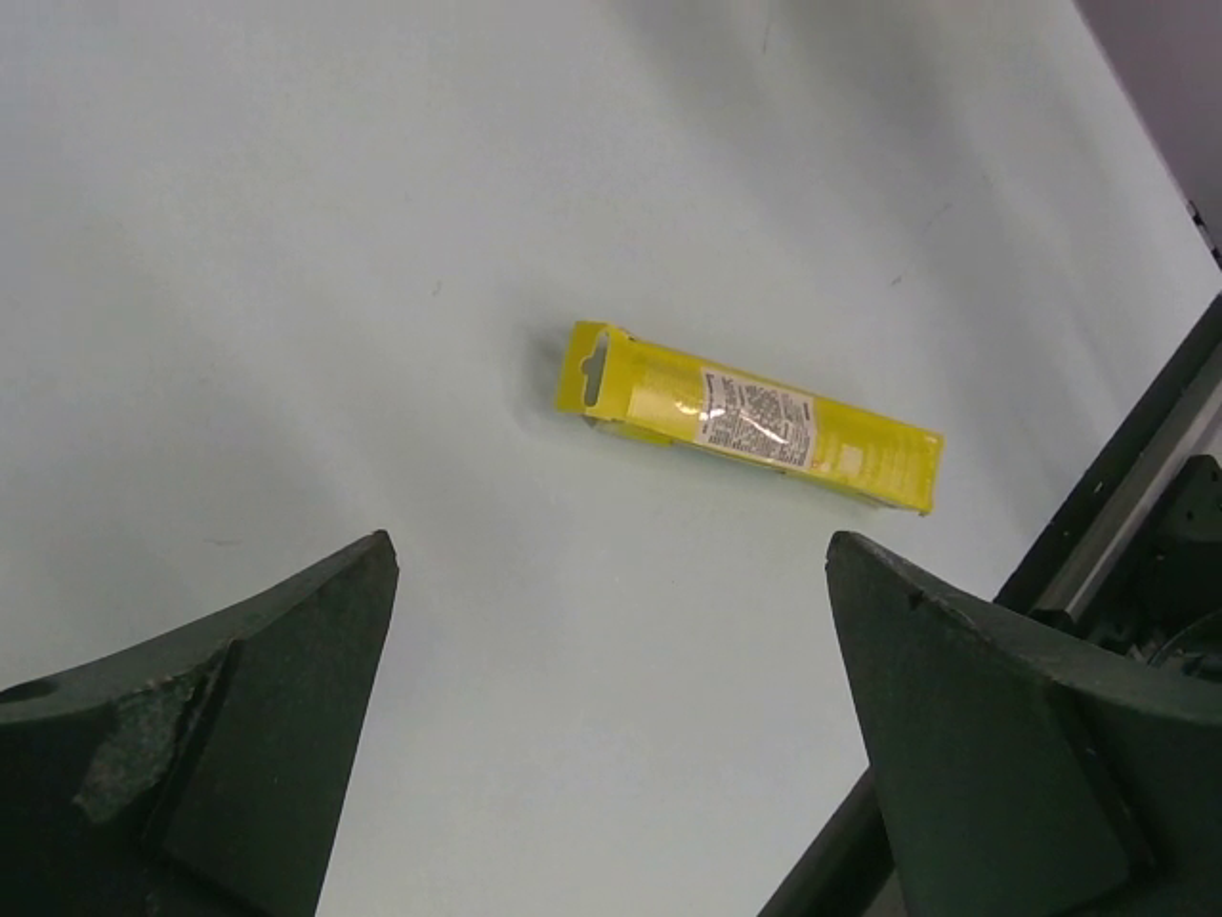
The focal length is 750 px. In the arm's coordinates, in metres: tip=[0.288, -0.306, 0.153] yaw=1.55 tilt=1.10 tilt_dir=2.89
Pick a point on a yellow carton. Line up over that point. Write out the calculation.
Yellow carton: pixel (655, 392)
Spot straight below the gripper: (460, 571)
Gap right in the picture ≈ 0.064 m
Gap up in the picture ≈ 0.065 m
Picture right, in the arm's axes = (cos(yaw), sin(yaw)) = (cos(1.55), sin(1.55)) = (0.021, 1.000)
Picture up, in the arm's axes = (-sin(yaw), cos(yaw)) = (-1.000, 0.021)
Move = gap right * picture right + gap up * picture up = 0.064 * (0.021, 1.000) + 0.065 * (-1.000, 0.021) = (-0.064, 0.065) m
Target = tip + move = (0.288, -0.306) + (-0.064, 0.065) = (0.224, -0.241) m
Length of the move = sqrt((-0.064)^2 + 0.065^2) = 0.091 m
Lined up to begin with (within 0.02 m)? 0.091 >= 0.02, so no
